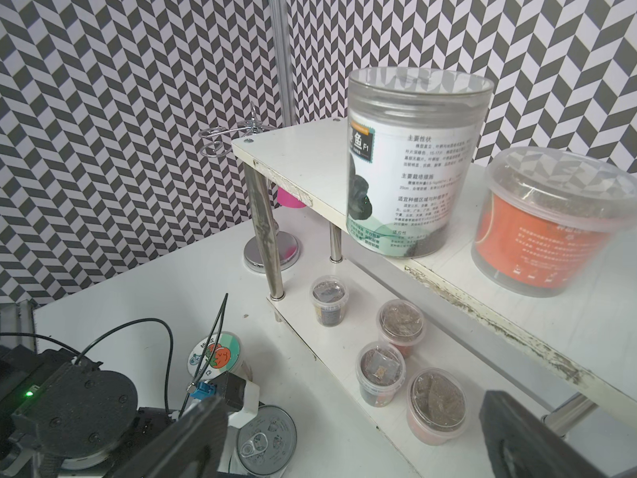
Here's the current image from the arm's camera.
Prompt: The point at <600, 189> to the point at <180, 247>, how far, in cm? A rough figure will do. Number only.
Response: 88

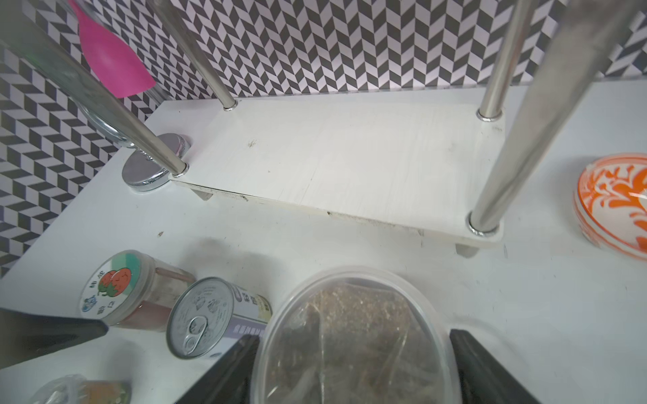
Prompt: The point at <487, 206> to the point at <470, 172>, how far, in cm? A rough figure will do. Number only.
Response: 8

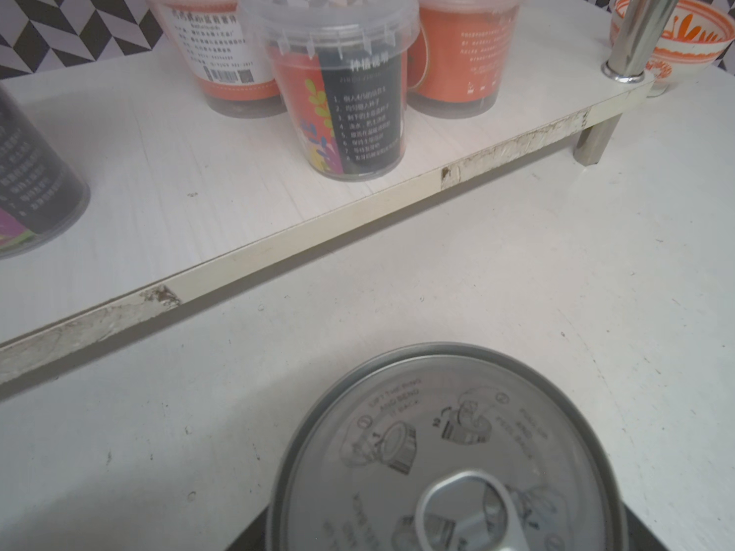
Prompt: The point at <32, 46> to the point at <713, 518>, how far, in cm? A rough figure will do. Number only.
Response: 59

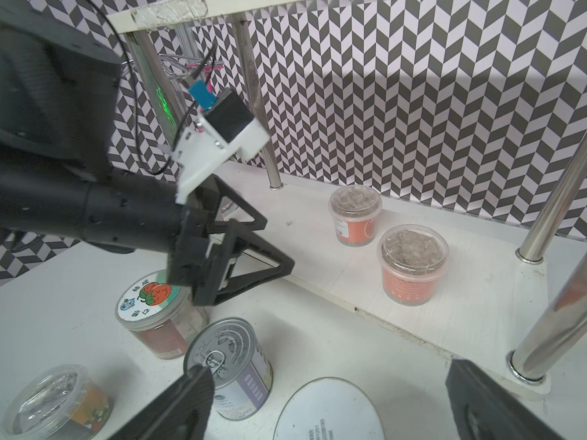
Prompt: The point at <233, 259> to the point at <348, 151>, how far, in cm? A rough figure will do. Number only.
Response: 45

